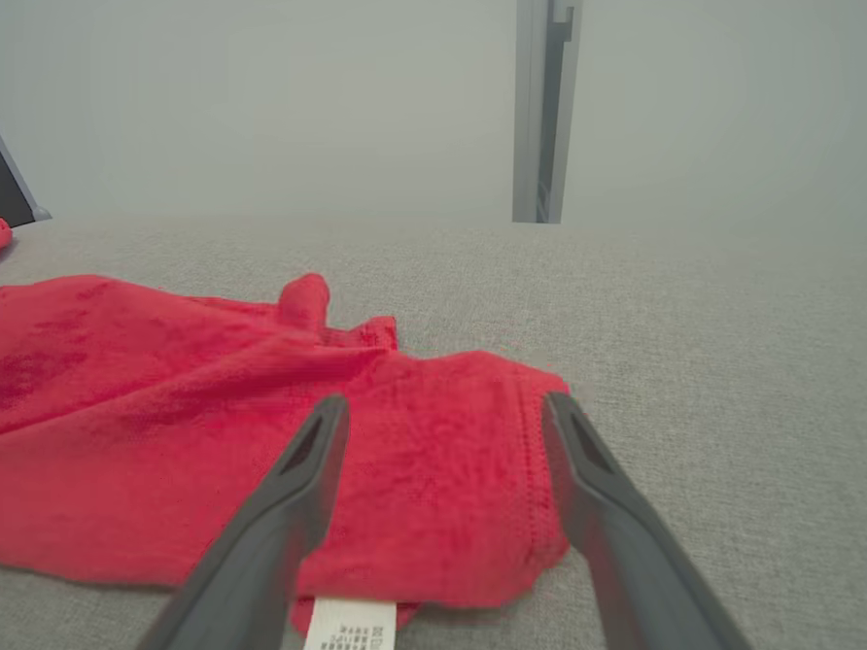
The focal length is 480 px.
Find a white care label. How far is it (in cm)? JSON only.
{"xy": [349, 644], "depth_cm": 13.3}
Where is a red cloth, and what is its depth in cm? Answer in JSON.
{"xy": [94, 401], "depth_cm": 20.2}
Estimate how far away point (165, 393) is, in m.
0.19
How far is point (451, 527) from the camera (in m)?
0.15
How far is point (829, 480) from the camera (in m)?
0.17
